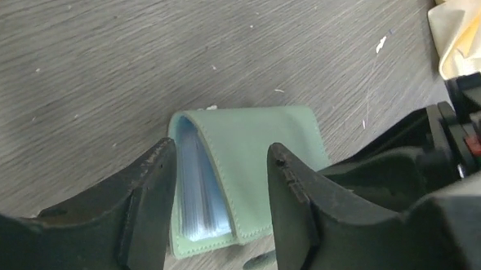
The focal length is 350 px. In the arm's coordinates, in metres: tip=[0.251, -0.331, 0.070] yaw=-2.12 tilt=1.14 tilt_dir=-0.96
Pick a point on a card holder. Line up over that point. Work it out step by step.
Card holder: at (224, 139)
Spot straight below the gripper: (155, 146)
Gap right in the image ≈ 0.028 m
Gap up in the image ≈ 0.004 m
Image right, in the arm's axes = (cos(yaw), sin(yaw)) = (cos(-2.12), sin(-2.12)) = (-0.522, -0.853)
Image up, in the arm's axes = (-sin(yaw), cos(yaw)) = (0.853, -0.522)
Move = gap right × image right + gap up × image up = 0.028 × (-0.522, -0.853) + 0.004 × (0.853, -0.522) = (-0.011, -0.026) m
New position = tip + move = (0.251, -0.331) + (-0.011, -0.026) = (0.240, -0.357) m
Distance to move = √((-0.011)² + (-0.026)²) = 0.028 m
Lined up before moving (within 0.02 m)? 0.028 ≥ 0.02, so no
